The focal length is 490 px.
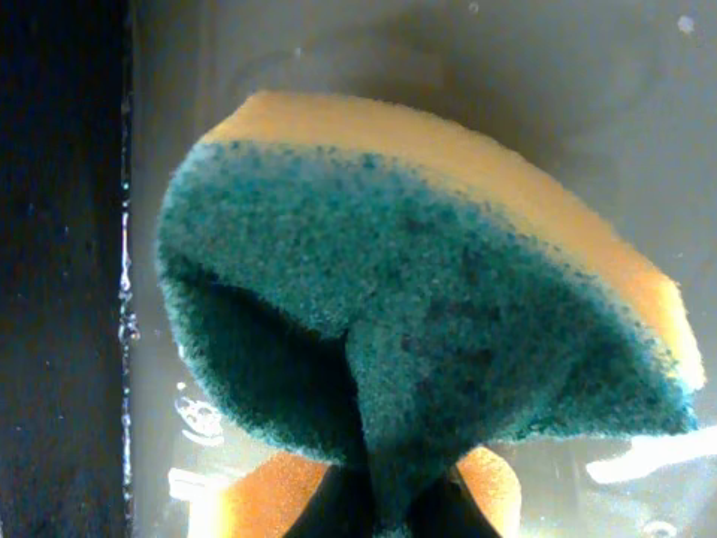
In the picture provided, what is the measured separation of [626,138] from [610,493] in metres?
0.089

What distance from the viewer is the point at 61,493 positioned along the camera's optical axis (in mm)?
130

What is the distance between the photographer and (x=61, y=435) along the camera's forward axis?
12.2 cm

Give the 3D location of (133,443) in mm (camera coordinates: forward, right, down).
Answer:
(150, -67, 52)

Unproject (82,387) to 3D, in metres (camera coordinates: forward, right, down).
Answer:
(0.123, -0.067, 0.029)

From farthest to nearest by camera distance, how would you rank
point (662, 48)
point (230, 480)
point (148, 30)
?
point (230, 480) > point (148, 30) > point (662, 48)

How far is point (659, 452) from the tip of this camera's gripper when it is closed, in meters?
0.067

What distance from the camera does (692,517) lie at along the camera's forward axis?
115 mm

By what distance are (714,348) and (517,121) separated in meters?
0.064

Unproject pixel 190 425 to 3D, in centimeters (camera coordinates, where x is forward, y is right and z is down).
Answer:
(14.2, -4.8, 4.5)

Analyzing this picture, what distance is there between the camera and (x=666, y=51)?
0.254 ft

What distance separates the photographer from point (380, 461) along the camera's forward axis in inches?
2.73

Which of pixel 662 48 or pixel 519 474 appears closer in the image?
pixel 662 48

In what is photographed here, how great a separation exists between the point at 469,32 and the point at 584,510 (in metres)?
0.119

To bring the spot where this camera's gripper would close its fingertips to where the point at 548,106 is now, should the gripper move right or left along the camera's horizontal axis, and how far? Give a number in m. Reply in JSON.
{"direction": "right", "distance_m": 0.028}

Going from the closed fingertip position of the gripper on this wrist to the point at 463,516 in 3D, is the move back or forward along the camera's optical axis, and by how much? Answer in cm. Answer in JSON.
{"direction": "back", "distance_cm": 3.7}

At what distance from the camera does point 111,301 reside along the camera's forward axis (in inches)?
4.74

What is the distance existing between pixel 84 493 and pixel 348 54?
135mm

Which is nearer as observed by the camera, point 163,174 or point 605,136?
point 605,136

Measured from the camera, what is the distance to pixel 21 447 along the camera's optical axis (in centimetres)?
11.1

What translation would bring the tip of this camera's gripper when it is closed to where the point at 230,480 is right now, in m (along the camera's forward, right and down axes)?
(0.053, -0.045, 0.029)

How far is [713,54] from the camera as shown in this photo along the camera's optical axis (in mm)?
76

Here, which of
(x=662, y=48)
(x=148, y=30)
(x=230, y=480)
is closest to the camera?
(x=662, y=48)

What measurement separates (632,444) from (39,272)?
0.439ft

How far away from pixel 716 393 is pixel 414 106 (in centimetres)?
9.0

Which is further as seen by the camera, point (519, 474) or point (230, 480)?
point (230, 480)

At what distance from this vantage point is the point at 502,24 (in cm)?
8.2
